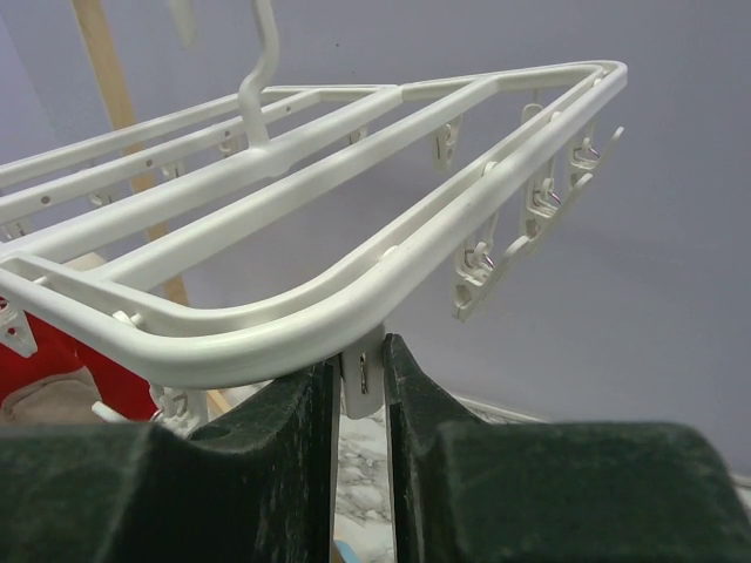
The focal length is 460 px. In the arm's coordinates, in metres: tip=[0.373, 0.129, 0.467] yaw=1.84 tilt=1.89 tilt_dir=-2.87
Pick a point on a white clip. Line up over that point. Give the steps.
White clip: at (447, 135)
Where the gripper would land: (361, 345)
Gap right in the picture ≈ 0.050 m
Gap up in the picture ≈ 0.181 m
Picture right, in the arm's axes = (cos(yaw), sin(yaw)) = (cos(1.84), sin(1.84)) = (-0.266, 0.964)
Picture up, in the arm's axes = (-sin(yaw), cos(yaw)) = (-0.964, -0.266)
Move = gap right × picture right + gap up × picture up = 0.050 × (-0.266, 0.964) + 0.181 × (-0.964, -0.266) = (-0.188, 0.000) m
New position = tip + move = (0.373, 0.129) + (-0.188, 0.000) = (0.185, 0.129) m
Distance to move = √((-0.188)² + 0.000²) = 0.188 m
Lined up before the move (within 0.02 m)? 0.188 ≥ 0.02, so no
